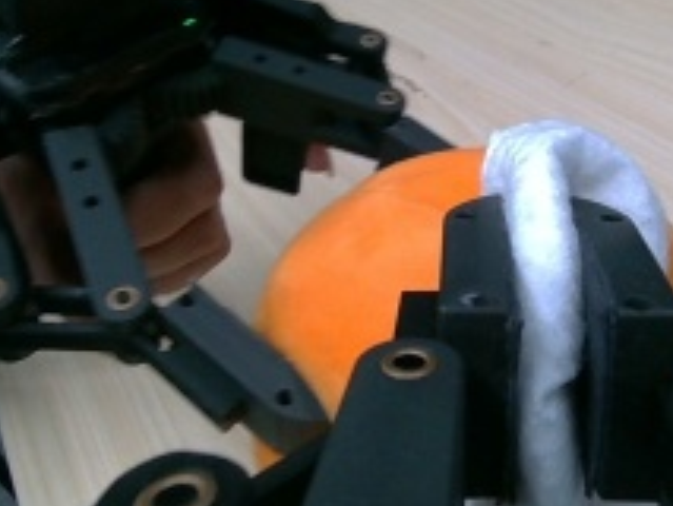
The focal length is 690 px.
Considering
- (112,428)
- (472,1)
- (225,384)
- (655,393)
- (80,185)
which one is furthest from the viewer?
(472,1)

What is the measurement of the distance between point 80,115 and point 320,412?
9.4cm

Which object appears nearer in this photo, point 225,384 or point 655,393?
point 655,393

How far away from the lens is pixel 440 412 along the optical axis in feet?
0.20

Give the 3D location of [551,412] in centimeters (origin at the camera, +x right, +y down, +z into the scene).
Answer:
(2.5, 1.9, 7.9)

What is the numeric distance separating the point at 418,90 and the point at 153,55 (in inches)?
10.04

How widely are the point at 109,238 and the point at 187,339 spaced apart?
0.03 metres

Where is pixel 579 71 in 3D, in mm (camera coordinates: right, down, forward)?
(140, -104, 373)

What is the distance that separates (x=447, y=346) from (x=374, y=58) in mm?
130

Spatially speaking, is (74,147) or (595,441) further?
(74,147)

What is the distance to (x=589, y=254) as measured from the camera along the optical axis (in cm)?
8.4

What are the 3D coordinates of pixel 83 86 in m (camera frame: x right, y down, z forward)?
(-0.057, -0.039, 0.169)

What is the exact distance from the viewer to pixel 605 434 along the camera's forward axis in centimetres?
7.3

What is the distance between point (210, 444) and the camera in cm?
28.3

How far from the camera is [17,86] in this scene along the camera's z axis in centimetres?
16.4

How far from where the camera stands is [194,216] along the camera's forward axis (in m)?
0.22

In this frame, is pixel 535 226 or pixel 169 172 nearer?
pixel 535 226

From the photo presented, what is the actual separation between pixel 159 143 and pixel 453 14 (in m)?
0.31

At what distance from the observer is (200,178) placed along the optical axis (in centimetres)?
21.7

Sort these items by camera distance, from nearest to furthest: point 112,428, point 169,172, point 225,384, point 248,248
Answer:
point 225,384 < point 169,172 < point 112,428 < point 248,248

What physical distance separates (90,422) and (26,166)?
16.9cm

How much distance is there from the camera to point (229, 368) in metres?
0.14

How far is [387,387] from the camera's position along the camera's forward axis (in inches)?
2.56
